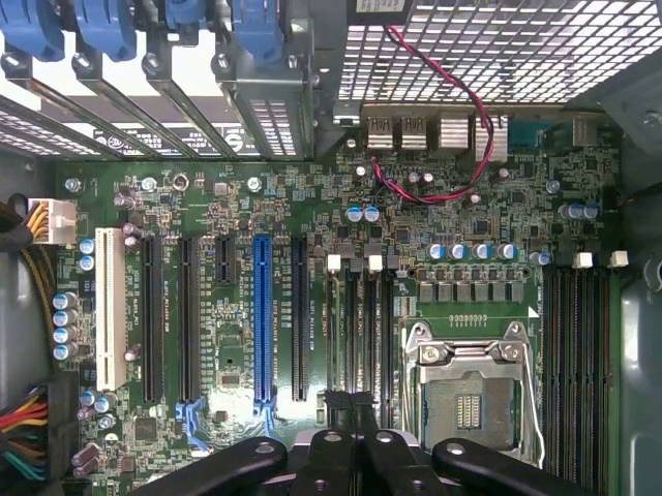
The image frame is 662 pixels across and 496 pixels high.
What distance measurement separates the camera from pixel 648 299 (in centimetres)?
22.7

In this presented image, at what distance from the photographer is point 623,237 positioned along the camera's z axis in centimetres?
24.0

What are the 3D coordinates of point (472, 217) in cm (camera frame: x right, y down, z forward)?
(8.3, -2.1, 23.8)

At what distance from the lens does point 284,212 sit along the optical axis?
9.21 inches

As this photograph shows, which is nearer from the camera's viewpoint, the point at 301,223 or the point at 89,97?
the point at 89,97

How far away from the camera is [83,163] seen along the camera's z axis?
23.0 centimetres

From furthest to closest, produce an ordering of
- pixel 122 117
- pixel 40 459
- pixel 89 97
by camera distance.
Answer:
pixel 40 459 → pixel 122 117 → pixel 89 97

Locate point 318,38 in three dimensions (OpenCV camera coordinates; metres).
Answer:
(-0.004, -0.071, 0.134)

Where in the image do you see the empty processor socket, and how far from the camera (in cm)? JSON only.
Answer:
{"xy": [472, 398], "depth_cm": 23.5}

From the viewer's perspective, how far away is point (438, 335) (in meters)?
0.237

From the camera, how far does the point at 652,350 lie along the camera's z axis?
0.739ft

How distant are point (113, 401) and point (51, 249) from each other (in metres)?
0.092

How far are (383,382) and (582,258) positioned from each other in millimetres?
130

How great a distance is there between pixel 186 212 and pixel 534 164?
205 millimetres

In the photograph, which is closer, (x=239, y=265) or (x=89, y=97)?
(x=89, y=97)

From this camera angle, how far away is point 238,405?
233 mm

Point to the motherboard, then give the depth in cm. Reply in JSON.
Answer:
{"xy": [227, 207], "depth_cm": 23.3}

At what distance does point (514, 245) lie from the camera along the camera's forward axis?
0.233 m
